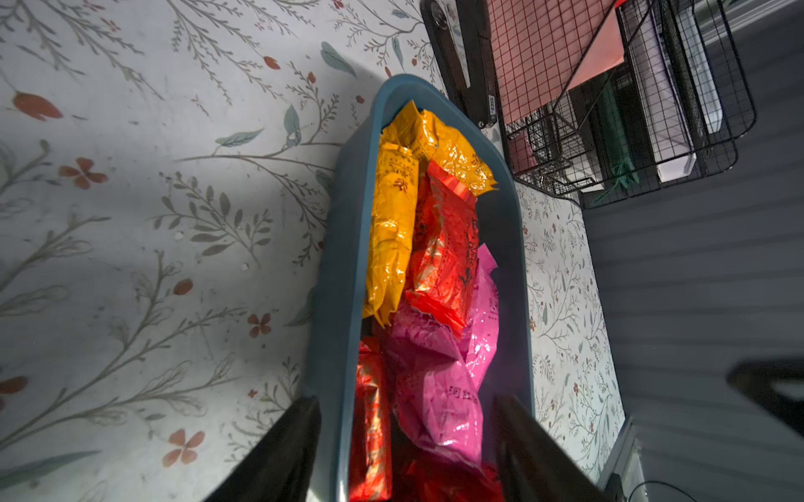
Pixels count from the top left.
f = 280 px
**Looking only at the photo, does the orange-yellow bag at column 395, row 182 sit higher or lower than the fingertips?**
The orange-yellow bag at column 395, row 182 is higher in the photo.

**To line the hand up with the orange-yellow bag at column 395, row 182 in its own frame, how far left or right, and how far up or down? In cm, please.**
Move 0.3 centimetres left and 5.1 centimetres up.

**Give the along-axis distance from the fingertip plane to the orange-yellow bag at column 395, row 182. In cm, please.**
The orange-yellow bag at column 395, row 182 is 8.7 centimetres ahead.

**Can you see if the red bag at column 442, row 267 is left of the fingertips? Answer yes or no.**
No

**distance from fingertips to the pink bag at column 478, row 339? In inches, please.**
3.9 inches from the fingertips.

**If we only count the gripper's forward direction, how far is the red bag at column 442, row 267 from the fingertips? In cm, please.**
The red bag at column 442, row 267 is 7.1 centimetres ahead.

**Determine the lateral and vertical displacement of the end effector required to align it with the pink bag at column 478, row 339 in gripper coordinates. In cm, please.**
Move 5.0 centimetres right and 4.0 centimetres down.

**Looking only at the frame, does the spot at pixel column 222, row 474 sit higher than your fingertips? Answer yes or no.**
No.

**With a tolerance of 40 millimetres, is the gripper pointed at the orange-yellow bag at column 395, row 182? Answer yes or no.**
No

